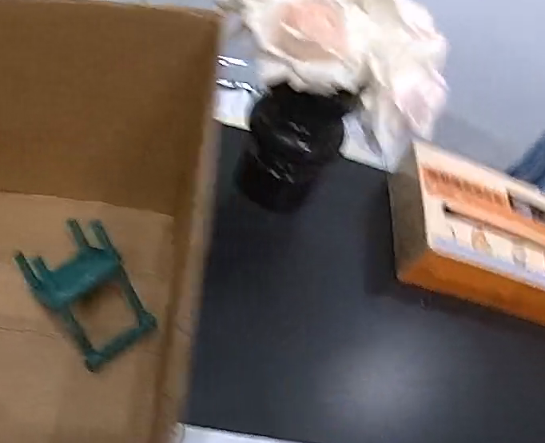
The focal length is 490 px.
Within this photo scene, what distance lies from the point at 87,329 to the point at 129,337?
0.035 metres

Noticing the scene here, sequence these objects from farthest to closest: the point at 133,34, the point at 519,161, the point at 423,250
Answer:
the point at 519,161 > the point at 423,250 > the point at 133,34

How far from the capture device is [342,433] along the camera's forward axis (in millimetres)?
368

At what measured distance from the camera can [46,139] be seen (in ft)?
1.140

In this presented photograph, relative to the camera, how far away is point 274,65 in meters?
0.329

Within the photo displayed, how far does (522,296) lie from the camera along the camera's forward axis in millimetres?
468

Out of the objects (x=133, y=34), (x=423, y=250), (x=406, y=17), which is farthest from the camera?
(x=423, y=250)

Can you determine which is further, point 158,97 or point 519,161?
point 519,161

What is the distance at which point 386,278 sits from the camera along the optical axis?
47.1cm

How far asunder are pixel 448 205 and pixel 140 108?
0.977 ft

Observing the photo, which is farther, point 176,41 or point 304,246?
point 304,246

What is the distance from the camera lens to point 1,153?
1.171ft

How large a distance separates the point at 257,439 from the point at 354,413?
0.088 meters

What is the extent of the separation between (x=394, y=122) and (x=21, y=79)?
0.255 metres

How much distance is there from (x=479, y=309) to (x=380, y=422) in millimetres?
185

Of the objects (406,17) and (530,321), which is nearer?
(406,17)

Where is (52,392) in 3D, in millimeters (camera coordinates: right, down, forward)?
(-156, 119, 309)

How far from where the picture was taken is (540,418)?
0.437m

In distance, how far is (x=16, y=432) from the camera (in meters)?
0.284

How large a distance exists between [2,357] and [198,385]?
0.499 feet

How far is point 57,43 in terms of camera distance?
0.915 feet

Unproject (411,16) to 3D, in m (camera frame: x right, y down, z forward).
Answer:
(0.111, -0.161, 0.349)

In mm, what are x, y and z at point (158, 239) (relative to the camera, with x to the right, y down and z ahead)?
(-95, 14, 407)
